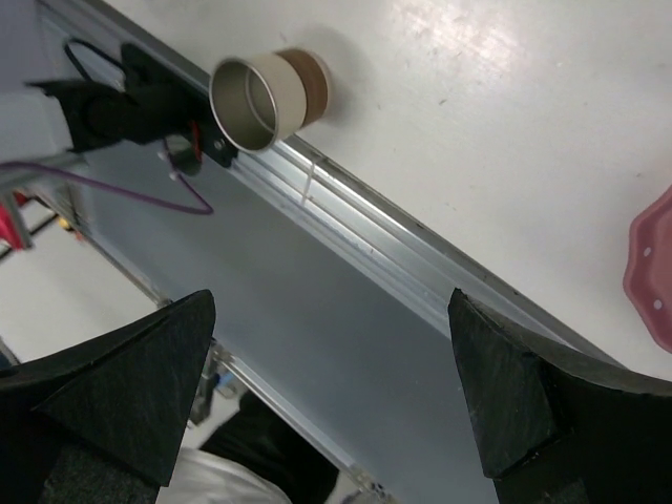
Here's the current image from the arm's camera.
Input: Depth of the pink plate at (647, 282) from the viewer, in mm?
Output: 290
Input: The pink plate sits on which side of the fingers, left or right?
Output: right
